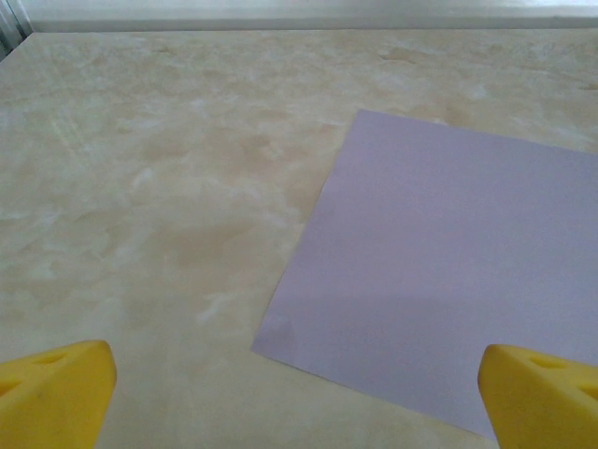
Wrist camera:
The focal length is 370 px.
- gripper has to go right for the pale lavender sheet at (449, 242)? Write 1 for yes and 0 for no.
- 1
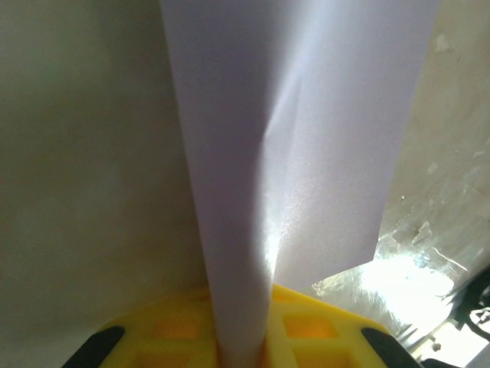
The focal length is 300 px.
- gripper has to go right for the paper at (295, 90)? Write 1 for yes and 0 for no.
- 1
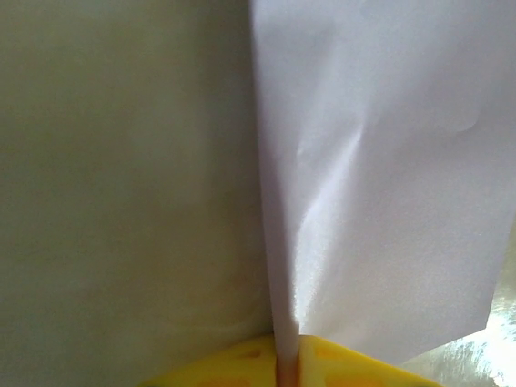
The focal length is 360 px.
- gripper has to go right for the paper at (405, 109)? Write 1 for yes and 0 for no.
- 1
